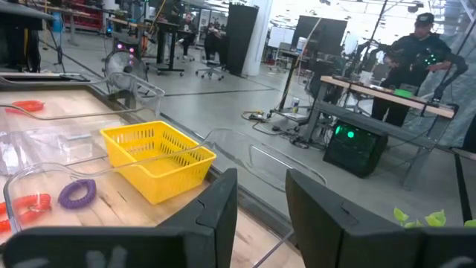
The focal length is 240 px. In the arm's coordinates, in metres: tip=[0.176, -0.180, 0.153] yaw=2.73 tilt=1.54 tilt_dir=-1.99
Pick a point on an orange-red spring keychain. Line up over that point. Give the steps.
Orange-red spring keychain: at (37, 203)
Spot straight below the gripper: below the image
Offset right in the image ≈ -0.211 m
Offset up in the image ≈ 0.137 m
Image right, in the arm's axes = (cos(yaw), sin(yaw)) = (cos(2.73), sin(2.73)) = (-0.916, 0.400)
Image up, in the arm's axes = (-sin(yaw), cos(yaw)) = (-0.400, -0.916)
Move = offset right × image right + offset up × image up = -0.211 × (-0.916, 0.400) + 0.137 × (-0.400, -0.916) = (0.138, -0.210) m
Goal = tip + move = (0.176, -0.180) + (0.138, -0.210) = (0.314, -0.390) m
Distance to move = √(0.138² + (-0.210)²) = 0.251 m
Lined up before the move (within 0.02 m)? 0.251 ≥ 0.02, so no
